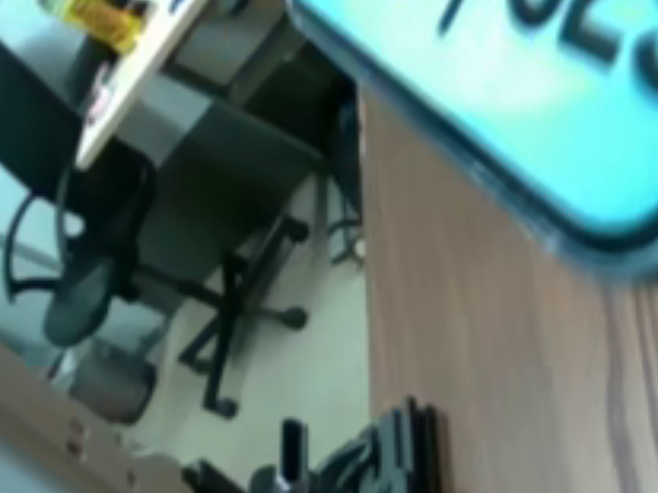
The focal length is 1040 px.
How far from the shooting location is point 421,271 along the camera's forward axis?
0.638 m

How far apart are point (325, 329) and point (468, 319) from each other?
1.918 m

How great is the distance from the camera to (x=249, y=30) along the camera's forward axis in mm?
2623

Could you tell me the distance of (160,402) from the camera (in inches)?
125.56

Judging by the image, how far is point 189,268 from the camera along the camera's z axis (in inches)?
116.47

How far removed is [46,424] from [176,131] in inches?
97.43

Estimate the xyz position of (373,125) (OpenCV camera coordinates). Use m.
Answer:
(0.032, -0.091, 0.789)

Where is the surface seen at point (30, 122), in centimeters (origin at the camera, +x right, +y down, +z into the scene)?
(-75.5, -31.2, 256.6)

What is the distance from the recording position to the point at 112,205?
99.89 inches

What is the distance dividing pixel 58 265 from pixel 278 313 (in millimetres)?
609

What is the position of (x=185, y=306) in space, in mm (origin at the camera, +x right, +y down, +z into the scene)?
(-432, 182, 3068)

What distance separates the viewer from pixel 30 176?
8.530ft

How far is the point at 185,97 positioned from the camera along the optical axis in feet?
9.021

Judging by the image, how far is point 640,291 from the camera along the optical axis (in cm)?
47.2

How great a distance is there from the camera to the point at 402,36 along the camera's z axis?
0.226ft
